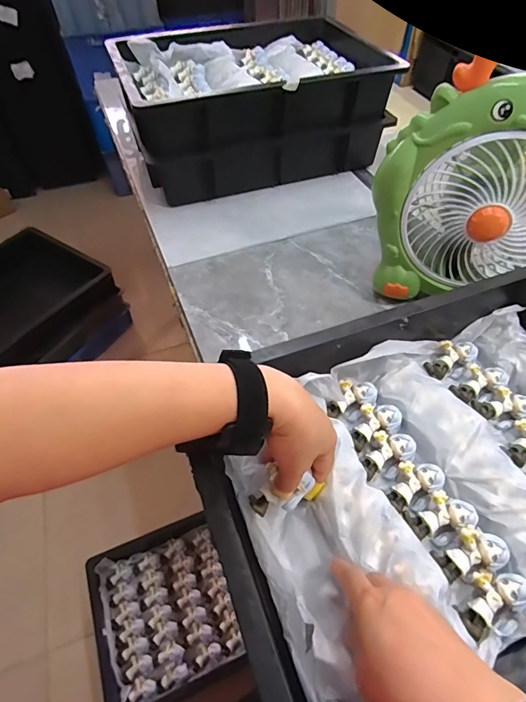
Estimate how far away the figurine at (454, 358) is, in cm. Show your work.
Edges: (424, 362), (474, 362)
Real size ≈ 5.7 cm
Apparent size = 474 − 424 = 50 px
Focal length ≈ 410 px
Distance from the camera = focal length × real size / apparent size = 410 × 5.7 / 50 = 46.7 cm
